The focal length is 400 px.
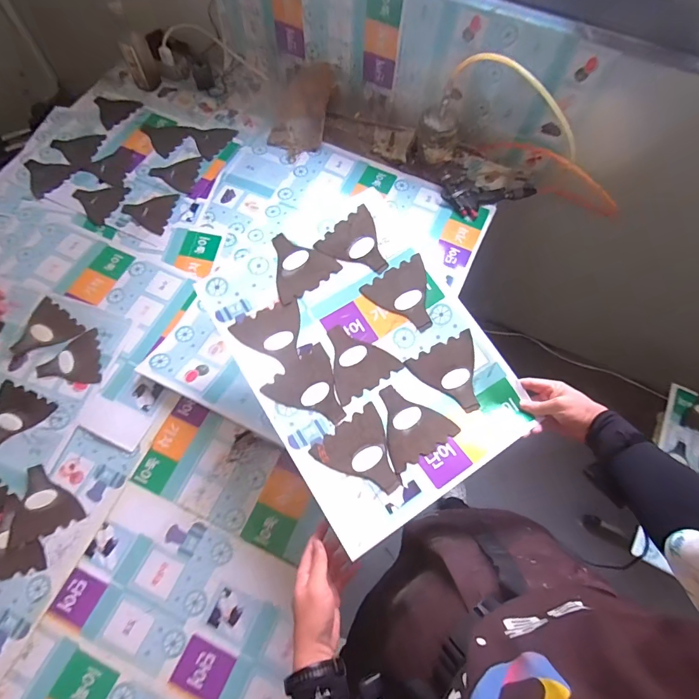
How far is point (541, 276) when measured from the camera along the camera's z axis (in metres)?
1.359

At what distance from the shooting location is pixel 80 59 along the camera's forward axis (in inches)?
57.49

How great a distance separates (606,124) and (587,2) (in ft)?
0.733

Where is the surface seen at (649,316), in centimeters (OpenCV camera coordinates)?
(85.4, -9.4, 111.5)

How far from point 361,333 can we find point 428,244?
384mm

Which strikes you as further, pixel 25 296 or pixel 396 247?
pixel 25 296

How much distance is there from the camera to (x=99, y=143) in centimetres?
103.2

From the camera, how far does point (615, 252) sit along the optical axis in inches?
42.27

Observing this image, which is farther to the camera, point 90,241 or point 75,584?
point 90,241

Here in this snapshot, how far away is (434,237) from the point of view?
0.945 meters

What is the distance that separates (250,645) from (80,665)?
0.877 ft

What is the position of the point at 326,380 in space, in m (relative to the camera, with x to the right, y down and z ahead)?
(-0.036, 0.051, 0.642)

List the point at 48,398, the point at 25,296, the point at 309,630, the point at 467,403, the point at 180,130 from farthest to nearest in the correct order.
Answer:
the point at 180,130 → the point at 25,296 → the point at 48,398 → the point at 467,403 → the point at 309,630

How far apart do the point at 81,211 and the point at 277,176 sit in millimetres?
465

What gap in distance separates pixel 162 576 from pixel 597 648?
669 millimetres

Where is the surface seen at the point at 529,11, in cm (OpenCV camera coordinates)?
(32.8, -61.3, 73.0)

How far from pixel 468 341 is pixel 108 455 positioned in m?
0.686

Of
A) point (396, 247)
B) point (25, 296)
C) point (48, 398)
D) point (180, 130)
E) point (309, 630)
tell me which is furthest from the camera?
point (180, 130)

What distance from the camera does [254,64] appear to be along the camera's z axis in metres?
1.087

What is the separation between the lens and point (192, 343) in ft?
2.706

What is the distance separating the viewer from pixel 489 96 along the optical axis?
2.857ft

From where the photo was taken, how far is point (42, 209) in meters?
0.962
